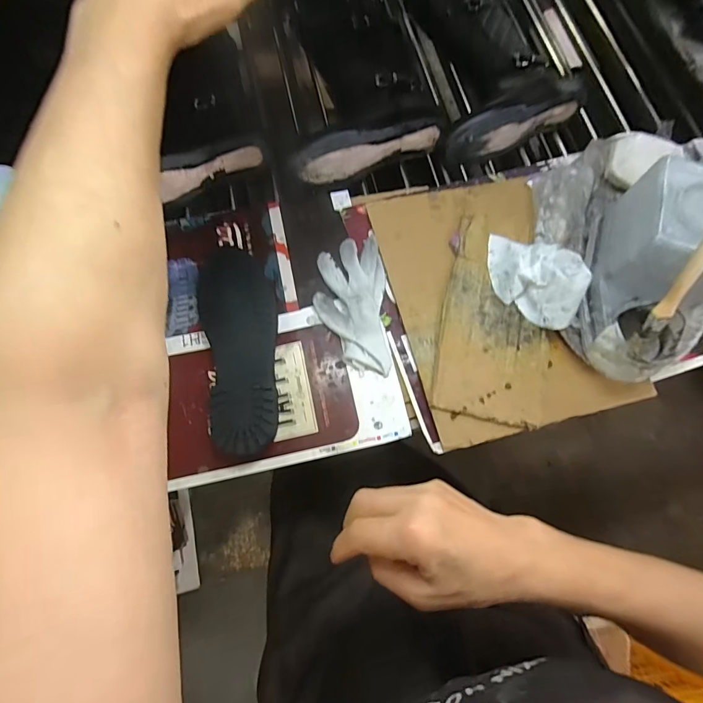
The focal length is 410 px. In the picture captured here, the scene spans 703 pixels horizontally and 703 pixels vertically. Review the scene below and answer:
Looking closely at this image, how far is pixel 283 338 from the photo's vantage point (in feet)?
1.56

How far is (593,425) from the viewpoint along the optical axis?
118.6cm

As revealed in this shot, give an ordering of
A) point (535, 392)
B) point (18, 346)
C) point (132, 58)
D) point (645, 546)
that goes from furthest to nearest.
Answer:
point (645, 546) > point (535, 392) > point (132, 58) > point (18, 346)

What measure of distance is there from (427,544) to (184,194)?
1.731 feet

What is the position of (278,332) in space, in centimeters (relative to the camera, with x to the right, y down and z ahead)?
(-8.5, -2.2, 47.5)

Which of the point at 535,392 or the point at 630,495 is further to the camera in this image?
the point at 630,495

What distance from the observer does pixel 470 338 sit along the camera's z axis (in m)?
0.46

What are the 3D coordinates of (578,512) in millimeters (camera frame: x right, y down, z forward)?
(637, 453, 1148)

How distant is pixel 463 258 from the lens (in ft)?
1.63

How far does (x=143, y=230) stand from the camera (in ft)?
0.60

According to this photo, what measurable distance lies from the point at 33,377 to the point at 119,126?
0.13m

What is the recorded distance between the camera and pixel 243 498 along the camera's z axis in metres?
1.11

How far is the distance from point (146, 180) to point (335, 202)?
0.37 m

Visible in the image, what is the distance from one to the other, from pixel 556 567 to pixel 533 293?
0.30 meters

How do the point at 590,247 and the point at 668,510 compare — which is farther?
the point at 668,510

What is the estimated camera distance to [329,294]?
489mm

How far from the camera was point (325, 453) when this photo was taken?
17.05 inches

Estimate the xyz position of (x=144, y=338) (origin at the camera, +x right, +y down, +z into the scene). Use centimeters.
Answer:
(-8.7, -0.6, 17.2)

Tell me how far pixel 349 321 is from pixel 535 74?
501 mm

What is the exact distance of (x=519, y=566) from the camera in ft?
0.85

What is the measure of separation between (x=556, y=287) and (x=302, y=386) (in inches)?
11.85

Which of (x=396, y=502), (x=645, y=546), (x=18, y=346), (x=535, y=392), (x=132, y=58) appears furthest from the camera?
(x=645, y=546)
